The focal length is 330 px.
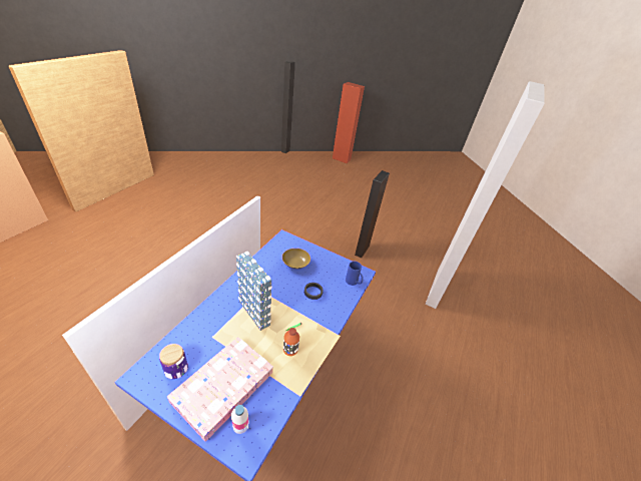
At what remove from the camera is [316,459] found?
5.568ft

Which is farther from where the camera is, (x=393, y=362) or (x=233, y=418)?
(x=393, y=362)

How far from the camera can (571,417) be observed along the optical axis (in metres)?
2.021

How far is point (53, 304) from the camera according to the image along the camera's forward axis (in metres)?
2.210

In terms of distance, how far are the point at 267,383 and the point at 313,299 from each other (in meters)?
0.464

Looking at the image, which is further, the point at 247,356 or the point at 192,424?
the point at 247,356

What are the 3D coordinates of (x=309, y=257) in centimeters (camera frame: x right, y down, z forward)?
(-5.7, 8.9, 180.1)

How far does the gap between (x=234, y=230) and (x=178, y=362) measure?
0.824 metres

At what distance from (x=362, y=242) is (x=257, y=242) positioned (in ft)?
3.232

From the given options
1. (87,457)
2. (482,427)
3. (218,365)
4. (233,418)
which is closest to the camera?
(233,418)

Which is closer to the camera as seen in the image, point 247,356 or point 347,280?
point 247,356

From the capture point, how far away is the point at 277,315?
153.7cm

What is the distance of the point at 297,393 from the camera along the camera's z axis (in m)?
1.273

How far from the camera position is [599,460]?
1850mm

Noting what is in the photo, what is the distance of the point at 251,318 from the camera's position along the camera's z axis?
4.909ft

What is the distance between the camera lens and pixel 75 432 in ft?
5.470

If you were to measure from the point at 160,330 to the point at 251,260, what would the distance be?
0.662 metres

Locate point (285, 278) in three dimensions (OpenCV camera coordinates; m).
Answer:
(-0.178, 0.194, 1.721)

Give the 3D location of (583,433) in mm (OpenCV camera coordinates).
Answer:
(1542, 1131, 1955)

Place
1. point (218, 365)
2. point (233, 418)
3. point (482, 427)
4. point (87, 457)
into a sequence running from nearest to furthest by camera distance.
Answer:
point (233, 418)
point (218, 365)
point (87, 457)
point (482, 427)

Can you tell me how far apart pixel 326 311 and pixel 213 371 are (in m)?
0.565

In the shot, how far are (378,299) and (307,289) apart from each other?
3.417 feet

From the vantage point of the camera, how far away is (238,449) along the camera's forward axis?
1.109 m
